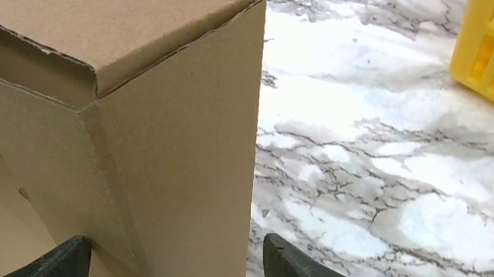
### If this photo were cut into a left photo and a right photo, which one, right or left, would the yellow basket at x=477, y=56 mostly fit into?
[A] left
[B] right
B

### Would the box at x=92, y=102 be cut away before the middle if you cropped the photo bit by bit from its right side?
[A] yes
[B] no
B

